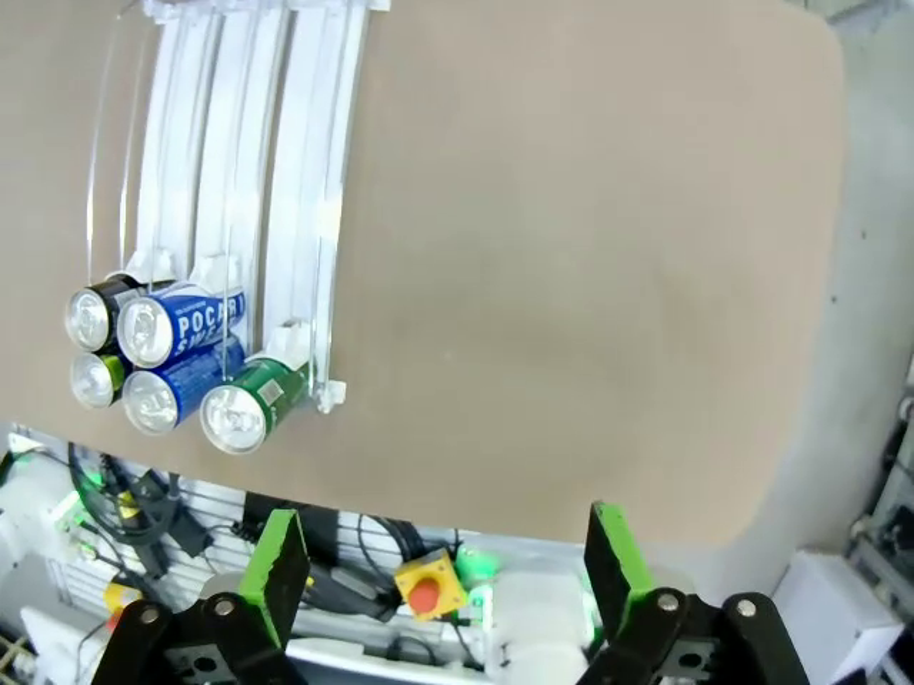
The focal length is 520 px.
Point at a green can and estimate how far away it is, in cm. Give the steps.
Position in the image: (243, 410)
Edge pixels: (235, 378), (279, 422)
Span in the image = √((279 - 235)² + (422 - 378)²) = 62 px
Real span ≈ 4.4 cm
Distance from the camera = focal length · real span / span in the image = 520 · 4.4 / 62 = 36.9 cm
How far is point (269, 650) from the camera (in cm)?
8.0
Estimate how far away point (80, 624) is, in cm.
76.3
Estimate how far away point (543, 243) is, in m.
0.44
